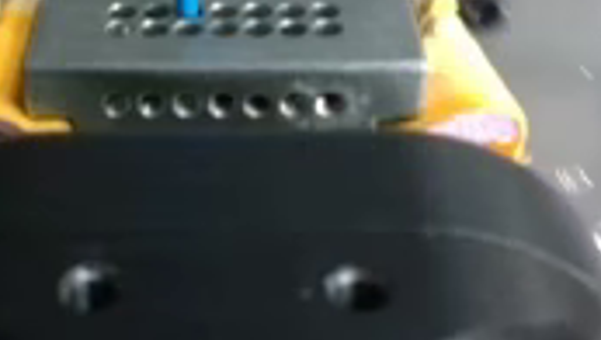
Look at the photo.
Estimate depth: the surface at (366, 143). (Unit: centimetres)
9
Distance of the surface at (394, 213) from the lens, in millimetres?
80
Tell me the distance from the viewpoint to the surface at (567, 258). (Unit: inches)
3
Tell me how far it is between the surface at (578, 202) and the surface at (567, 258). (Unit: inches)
7
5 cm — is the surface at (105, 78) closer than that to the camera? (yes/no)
No
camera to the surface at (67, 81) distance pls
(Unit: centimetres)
11
